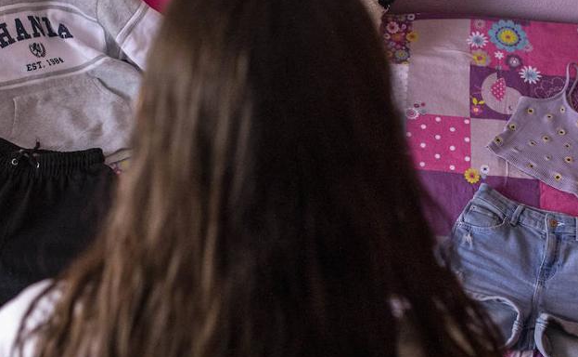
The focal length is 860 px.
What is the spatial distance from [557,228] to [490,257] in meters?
0.15

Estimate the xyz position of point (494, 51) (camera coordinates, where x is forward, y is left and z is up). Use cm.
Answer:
(197, -48, 29)

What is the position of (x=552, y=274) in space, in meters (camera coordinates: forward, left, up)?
(1.59, -0.49, -0.18)

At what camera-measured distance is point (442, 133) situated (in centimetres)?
183

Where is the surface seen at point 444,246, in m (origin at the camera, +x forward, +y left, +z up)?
(1.60, -0.29, -0.13)

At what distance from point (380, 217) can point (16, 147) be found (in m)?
1.20

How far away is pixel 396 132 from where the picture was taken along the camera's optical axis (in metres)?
0.70

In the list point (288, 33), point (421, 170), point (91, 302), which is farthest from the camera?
point (421, 170)

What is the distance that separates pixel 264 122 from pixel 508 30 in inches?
60.2

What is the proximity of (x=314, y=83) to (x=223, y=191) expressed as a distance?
0.10m

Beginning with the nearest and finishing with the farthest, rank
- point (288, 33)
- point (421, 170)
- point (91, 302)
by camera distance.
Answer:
point (288, 33) < point (91, 302) < point (421, 170)

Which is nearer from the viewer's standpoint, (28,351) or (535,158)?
(28,351)

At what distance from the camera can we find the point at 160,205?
2.13 feet

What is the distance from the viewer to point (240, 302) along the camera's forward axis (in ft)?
2.23

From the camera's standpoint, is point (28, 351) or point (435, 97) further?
point (435, 97)

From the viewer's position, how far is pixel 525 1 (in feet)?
6.78

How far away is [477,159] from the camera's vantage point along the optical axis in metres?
1.79

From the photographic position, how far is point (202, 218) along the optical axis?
644 millimetres

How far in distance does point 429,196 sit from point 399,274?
12 cm

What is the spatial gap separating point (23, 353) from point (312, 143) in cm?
35

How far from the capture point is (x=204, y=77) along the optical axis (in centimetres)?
60

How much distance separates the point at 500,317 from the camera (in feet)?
5.01
